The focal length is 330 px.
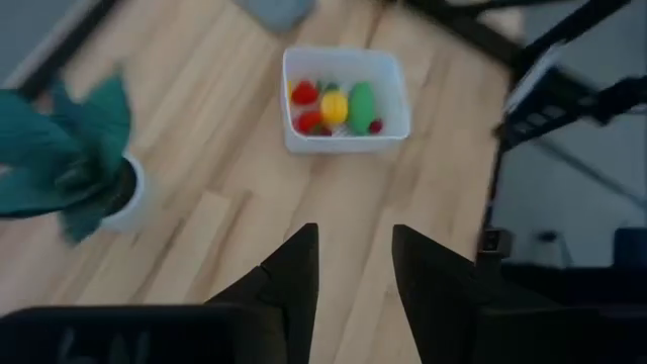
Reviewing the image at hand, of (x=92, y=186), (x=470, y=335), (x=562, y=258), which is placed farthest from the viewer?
(x=562, y=258)

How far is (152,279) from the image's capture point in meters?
0.43

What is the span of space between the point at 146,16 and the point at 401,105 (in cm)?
43.4

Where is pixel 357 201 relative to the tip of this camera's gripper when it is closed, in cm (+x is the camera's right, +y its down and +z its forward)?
(4.2, 0.9, 43.4)

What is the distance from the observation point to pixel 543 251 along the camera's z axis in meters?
1.67

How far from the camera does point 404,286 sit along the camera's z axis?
94 mm

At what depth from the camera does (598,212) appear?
1851 millimetres

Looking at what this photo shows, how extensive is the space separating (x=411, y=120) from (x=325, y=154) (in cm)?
19.3

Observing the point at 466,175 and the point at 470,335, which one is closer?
the point at 470,335

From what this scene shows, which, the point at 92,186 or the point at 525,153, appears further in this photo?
the point at 525,153

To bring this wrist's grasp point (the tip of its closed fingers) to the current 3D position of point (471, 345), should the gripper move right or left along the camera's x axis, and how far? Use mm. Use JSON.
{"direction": "right", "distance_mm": 17}

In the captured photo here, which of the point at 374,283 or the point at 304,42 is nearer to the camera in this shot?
the point at 374,283

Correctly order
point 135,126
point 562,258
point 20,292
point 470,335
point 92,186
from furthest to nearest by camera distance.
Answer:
point 562,258, point 135,126, point 20,292, point 92,186, point 470,335

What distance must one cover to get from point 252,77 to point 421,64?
345 millimetres

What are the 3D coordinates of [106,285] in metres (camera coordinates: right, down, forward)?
(-0.279, 0.128, 0.412)

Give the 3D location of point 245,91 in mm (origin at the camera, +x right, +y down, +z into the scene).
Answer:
(-130, -153, 534)

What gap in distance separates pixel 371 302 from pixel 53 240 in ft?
1.45

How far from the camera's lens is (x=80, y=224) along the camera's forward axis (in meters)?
0.28

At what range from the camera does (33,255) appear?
0.40 meters

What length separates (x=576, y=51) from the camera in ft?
6.36

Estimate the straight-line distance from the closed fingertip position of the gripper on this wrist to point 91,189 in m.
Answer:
0.32

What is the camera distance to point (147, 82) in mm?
490

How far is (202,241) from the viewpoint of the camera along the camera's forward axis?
0.46 m

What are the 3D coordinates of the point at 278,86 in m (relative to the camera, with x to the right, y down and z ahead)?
(-0.080, -0.167, 0.553)

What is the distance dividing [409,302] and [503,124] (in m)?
0.69

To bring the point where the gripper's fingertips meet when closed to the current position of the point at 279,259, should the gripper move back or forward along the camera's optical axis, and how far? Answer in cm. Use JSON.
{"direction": "back", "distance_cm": 3.2}

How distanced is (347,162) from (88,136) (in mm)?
364
